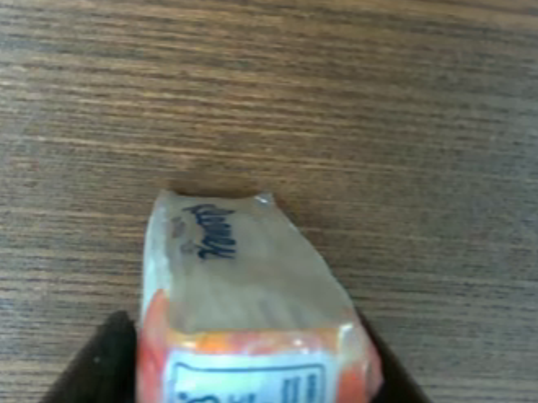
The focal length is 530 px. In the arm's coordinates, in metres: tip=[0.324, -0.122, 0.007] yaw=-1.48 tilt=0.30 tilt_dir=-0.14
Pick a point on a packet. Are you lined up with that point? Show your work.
Packet: at (256, 361)
Spot straight below the gripper: (237, 293)
Error right in the picture ≈ -0.001 m
Error up in the picture ≈ 0.013 m, ignoring height (the point only appears below the landing spot because of the viewpoint)
Picture right, in the arm's axes = (cos(yaw), sin(yaw)) = (cos(-1.48), sin(-1.48)) = (0.091, -0.996)
Picture up, in the arm's axes = (-sin(yaw), cos(yaw)) = (0.996, 0.091)
Move = error right × picture right + error up × picture up = -0.001 × (0.091, -0.996) + 0.013 × (0.996, 0.091) = (0.013, 0.002) m
New position = tip + move = (0.324, -0.122) + (0.013, 0.002) = (0.337, -0.120) m
Length of the move = √(0.013² + 0.002²) = 0.013 m
Lined up (within 0.02 m)? 0.013 < 0.02, so yes
